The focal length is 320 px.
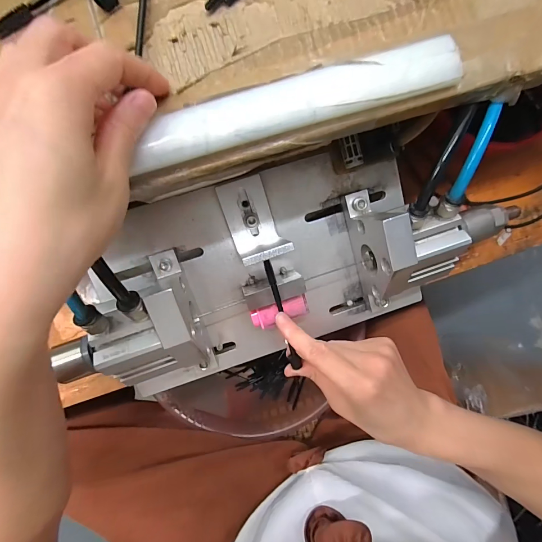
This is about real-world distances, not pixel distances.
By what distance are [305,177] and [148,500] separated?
0.401 meters

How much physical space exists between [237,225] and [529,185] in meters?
0.318

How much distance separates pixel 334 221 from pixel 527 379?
66.1cm

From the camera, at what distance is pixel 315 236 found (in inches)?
11.06

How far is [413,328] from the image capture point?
46.3 cm

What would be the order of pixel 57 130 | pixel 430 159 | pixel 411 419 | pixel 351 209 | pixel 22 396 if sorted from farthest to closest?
pixel 430 159 > pixel 351 209 > pixel 411 419 > pixel 22 396 > pixel 57 130

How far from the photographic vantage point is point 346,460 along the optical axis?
1.238 feet

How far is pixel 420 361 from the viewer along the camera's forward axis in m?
0.451

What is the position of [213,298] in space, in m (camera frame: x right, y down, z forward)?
(-0.050, 0.024, 0.277)

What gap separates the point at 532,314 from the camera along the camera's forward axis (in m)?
1.135

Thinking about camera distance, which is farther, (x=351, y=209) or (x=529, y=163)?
(x=529, y=163)

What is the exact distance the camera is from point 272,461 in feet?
1.351

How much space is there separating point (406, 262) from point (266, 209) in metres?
0.116

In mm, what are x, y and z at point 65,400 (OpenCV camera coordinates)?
(-192, 121, 297)

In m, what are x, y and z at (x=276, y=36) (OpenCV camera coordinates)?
(0.003, -0.139, 0.188)

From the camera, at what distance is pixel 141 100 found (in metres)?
0.156

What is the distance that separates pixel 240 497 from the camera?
0.390 meters

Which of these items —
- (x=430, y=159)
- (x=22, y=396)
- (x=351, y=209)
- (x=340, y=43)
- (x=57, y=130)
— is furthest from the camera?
(x=430, y=159)

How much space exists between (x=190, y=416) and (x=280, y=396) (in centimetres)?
14.9

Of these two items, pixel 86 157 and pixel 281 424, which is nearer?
pixel 86 157

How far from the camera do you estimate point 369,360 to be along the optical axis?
22.7 centimetres

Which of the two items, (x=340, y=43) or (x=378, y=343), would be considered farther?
(x=378, y=343)
